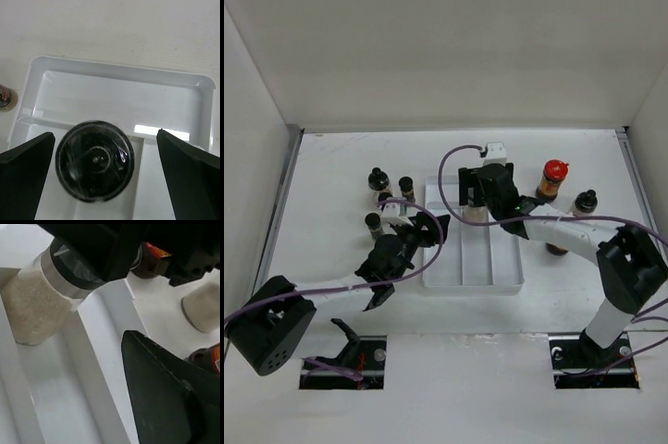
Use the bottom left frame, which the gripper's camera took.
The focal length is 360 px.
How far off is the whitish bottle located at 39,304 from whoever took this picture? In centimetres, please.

roughly 28.3 cm

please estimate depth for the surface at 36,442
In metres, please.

roughly 0.269 m

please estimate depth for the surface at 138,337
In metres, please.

roughly 0.135 m

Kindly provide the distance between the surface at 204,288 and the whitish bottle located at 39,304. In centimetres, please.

roughly 30.5 cm

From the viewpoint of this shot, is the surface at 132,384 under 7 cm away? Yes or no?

no

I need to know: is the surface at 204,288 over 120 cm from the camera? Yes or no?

no

